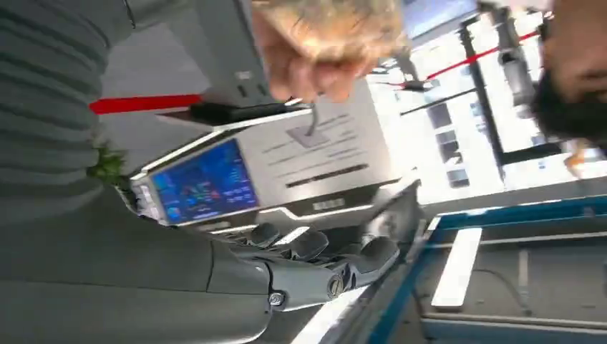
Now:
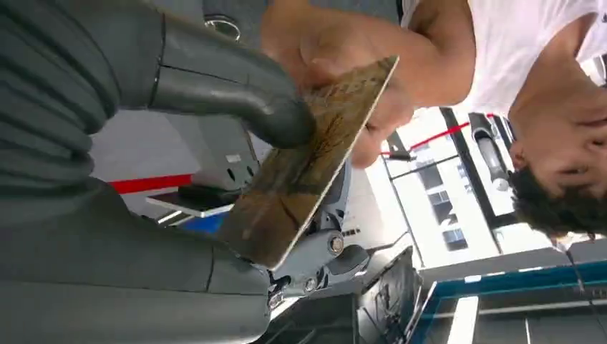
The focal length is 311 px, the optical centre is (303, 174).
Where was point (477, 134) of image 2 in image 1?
[505, 56]
